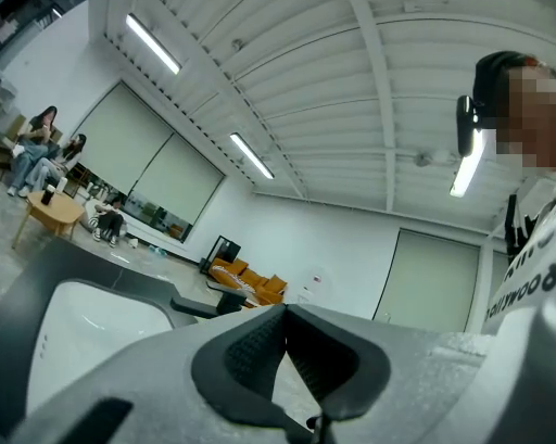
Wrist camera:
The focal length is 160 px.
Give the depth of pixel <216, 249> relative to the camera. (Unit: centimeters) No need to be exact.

It's roughly 413 centimeters from the lens.

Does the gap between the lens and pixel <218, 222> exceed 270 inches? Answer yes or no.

No.

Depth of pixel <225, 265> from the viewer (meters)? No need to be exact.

Its depth is about 3.73 meters.

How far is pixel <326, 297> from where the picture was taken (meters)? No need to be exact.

2.68 meters from the camera.

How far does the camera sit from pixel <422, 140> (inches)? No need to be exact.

About 54 inches from the camera.

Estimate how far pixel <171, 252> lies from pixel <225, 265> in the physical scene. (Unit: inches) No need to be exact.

Best guess: 55 inches.

